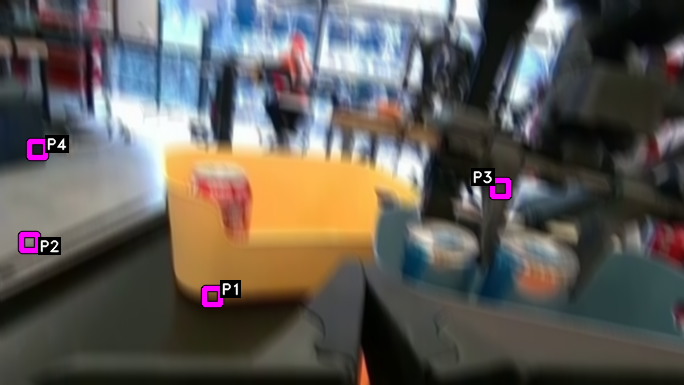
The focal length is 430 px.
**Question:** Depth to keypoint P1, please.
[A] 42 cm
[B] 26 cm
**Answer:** A

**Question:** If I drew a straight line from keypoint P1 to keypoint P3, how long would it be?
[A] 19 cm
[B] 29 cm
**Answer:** B

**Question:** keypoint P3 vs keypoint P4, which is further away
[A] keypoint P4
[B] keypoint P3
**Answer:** A

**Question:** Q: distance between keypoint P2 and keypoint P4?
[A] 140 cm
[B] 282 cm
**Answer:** A

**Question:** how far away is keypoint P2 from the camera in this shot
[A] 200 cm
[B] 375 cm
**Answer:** A

